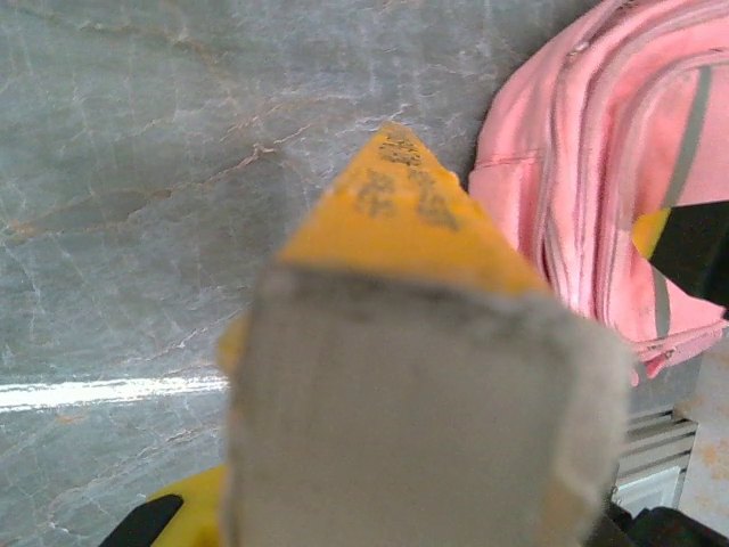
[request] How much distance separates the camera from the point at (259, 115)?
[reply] 25.6cm
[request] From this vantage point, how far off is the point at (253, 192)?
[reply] 26.3cm
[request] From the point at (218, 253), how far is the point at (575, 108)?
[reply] 24.2cm
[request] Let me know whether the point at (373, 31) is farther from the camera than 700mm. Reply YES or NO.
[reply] NO
